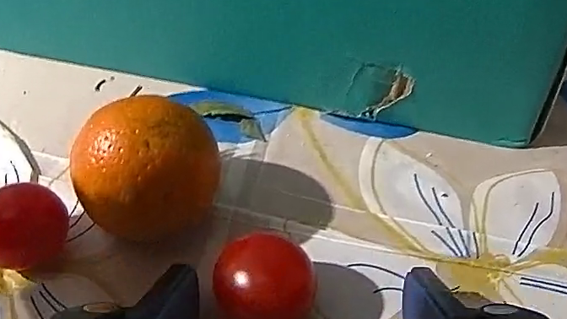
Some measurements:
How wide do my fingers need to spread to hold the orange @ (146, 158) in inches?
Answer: 1.6 inches
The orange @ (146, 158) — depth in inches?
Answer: 6.1 inches
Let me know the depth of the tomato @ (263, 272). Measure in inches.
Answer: 6.0 inches
